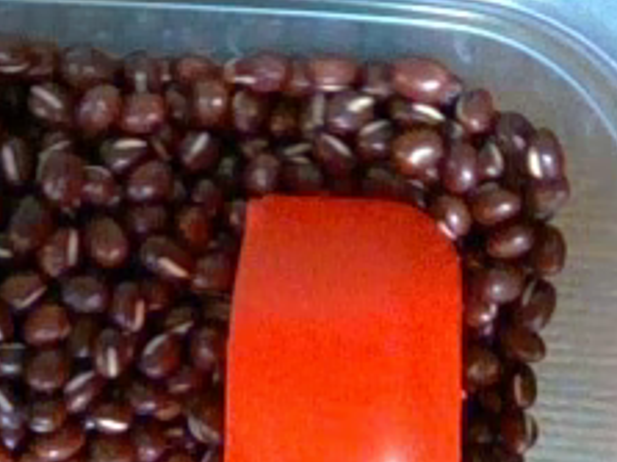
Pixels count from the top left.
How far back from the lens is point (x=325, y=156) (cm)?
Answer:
13.4 cm.
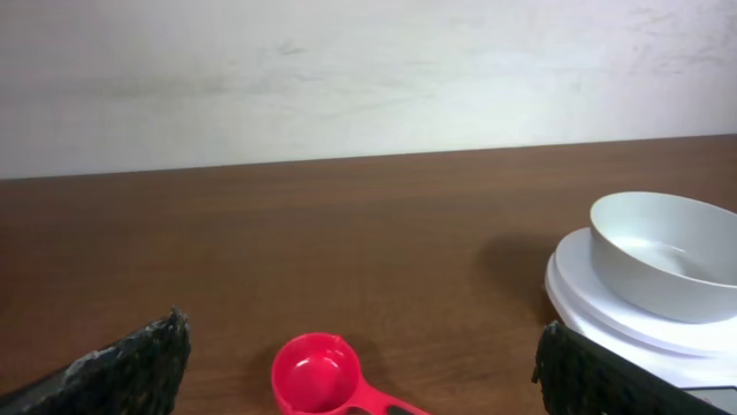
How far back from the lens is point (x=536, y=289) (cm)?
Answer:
34.7 cm.
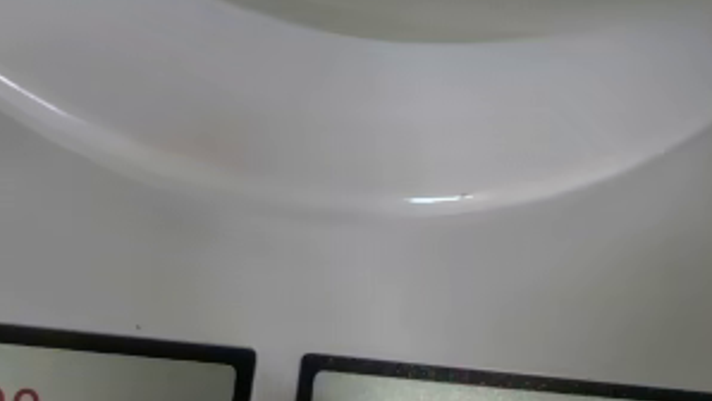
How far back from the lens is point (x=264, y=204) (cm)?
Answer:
9.3 cm.
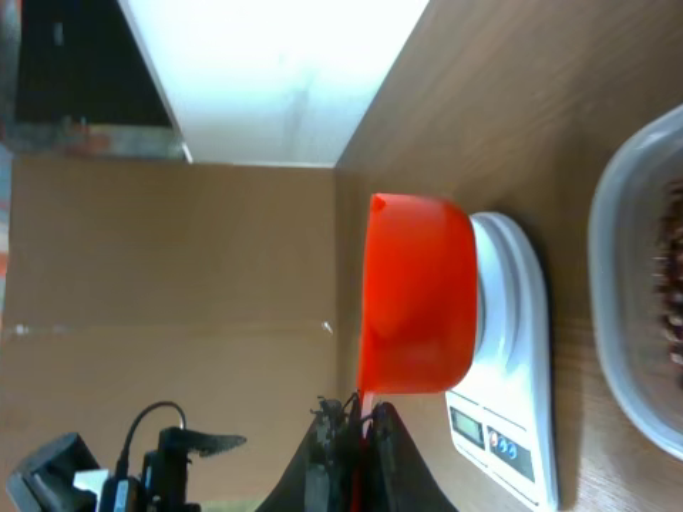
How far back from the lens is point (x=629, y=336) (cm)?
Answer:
17.2 cm.
